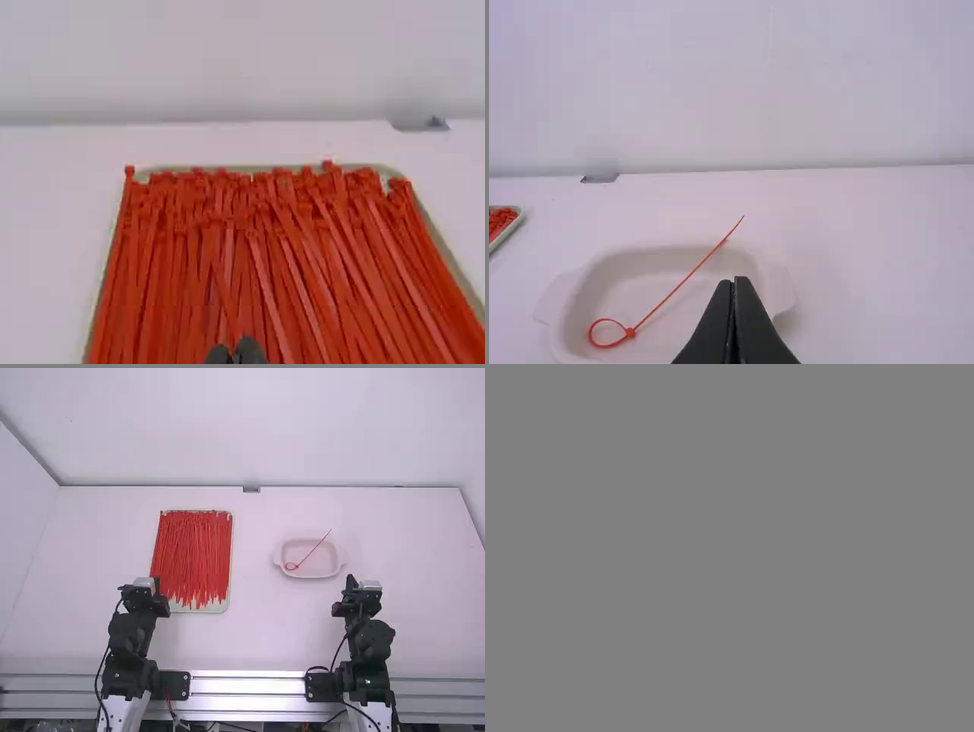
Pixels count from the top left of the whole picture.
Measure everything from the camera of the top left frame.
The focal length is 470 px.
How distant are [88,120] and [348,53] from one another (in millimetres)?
317

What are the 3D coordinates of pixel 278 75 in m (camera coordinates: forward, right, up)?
(0.552, 0.042, 0.124)

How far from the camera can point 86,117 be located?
22.06 inches

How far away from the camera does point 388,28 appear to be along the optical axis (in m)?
0.532

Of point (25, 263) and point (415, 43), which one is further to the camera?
point (415, 43)

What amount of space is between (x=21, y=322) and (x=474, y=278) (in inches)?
12.77

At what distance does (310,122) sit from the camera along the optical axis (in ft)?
1.834

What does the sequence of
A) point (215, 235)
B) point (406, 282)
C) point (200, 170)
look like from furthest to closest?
point (200, 170)
point (215, 235)
point (406, 282)

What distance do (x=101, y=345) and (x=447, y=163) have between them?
0.385 metres

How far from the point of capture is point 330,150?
19.81 inches

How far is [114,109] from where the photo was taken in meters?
0.558

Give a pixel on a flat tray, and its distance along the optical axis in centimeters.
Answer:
(461, 278), 34.5 centimeters

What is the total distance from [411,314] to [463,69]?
0.373m

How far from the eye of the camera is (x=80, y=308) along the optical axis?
0.310 m

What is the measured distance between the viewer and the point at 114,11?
0.500 m

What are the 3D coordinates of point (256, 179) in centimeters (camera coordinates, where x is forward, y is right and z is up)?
(43.4, 1.2, 0.2)

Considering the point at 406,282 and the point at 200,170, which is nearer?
the point at 406,282

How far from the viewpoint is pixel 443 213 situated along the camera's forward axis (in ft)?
1.360
